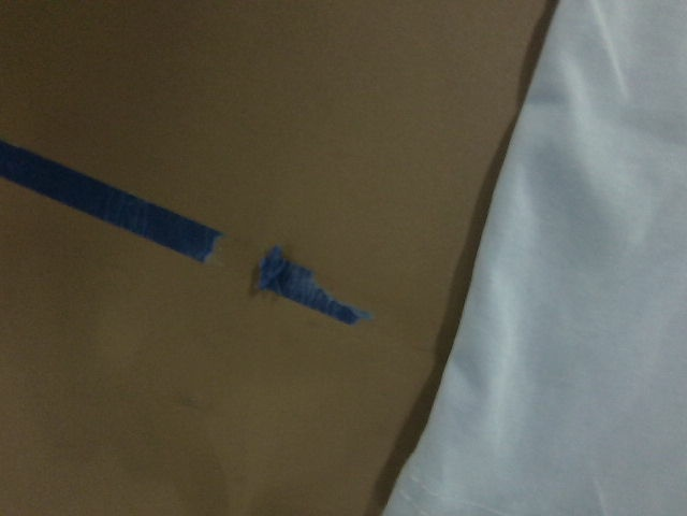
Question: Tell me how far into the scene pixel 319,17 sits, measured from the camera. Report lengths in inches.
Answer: I'd estimate 5.6 in.

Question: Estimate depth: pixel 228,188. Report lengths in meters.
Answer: Around 0.145 m.

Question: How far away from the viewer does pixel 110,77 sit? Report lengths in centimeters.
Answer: Roughly 14.4 cm.

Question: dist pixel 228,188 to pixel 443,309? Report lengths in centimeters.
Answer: It's about 7.3 cm.

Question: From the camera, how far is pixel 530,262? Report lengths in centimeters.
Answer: Estimated at 14.7 cm.

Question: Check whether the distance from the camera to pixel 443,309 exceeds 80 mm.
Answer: yes

